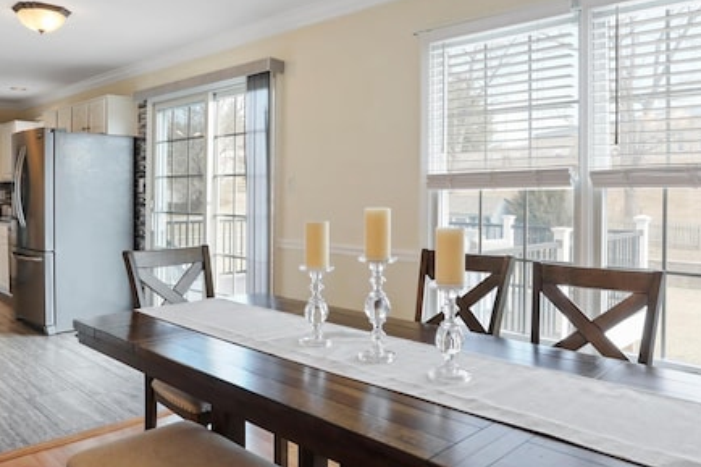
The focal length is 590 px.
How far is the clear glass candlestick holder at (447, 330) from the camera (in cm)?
149.1
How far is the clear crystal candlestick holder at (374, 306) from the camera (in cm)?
171.4
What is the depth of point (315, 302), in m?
1.871
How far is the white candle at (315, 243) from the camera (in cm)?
185.2
